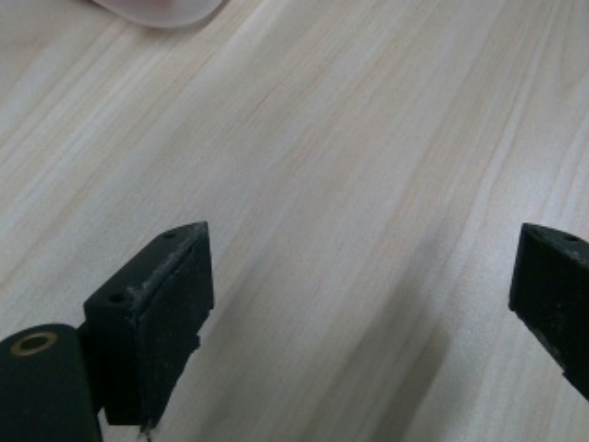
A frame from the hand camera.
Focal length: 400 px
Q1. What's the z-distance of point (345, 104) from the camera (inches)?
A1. around 5.6 in

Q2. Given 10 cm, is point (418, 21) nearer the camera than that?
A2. no

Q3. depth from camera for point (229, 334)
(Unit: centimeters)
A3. around 11.7 cm

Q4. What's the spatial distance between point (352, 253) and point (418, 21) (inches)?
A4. around 4.0 in

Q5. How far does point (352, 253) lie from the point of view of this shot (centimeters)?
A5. around 12.6 cm

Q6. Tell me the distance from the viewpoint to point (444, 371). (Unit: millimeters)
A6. around 115 mm

